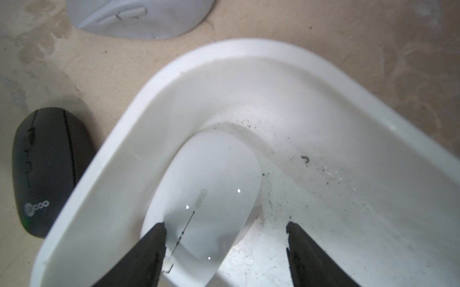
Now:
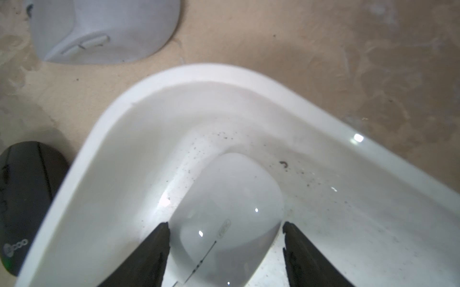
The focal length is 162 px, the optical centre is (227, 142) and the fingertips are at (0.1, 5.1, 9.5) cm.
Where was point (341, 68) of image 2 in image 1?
[375, 69]
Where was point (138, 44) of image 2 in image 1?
[173, 20]
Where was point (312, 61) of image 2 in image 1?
[346, 57]
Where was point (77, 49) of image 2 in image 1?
[114, 19]
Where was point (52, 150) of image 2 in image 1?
[76, 119]
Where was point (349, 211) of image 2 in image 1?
[366, 214]
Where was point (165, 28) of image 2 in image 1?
[201, 7]
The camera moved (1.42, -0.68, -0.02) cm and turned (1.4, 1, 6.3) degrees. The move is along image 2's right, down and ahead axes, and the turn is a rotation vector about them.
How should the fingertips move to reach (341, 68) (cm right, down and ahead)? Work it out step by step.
Match in image 1: (375, 69)
Lens distortion: small, but non-square pixels can throw off triangulation
Estimated depth ≈ 11.2 cm
Right of the camera ≈ 7.9 cm
Down from the camera ≈ -4.7 cm
From the fingertips = (right, down, depth) - fingertips = (7.9, -4.7, 11.2) - (0.1, 5.1, 9.5) = (7.8, -9.8, 1.7) cm
Would closing now pinch that exact spot? no
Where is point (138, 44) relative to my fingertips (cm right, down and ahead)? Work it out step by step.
Match in image 1: (173, 20)
Lens distortion: small
Corrected for the turn = (173, 20) rotated by (-1.4, -1, -6.3) degrees = (158, 32)
Shift in x = 158 - 138 = 20 px
Pixels from centre = 158 - 227 = -69 px
Depth = (focal length × move right - pixels from centre × move ahead) / shift = (162 × 1.42 - (-69) × (-0.02)) / 20 = (230.04 - 1.38) / 20 = 228.66 / 20 = 11.4 cm
Right of the camera ≈ -6.3 cm
Down from the camera ≈ -6.5 cm
From the fingertips = (right, down, depth) - fingertips = (-6.3, -6.5, 11.4) - (0.1, 5.1, 9.5) = (-6.4, -11.6, 1.9) cm
Would closing now pinch that exact spot? no
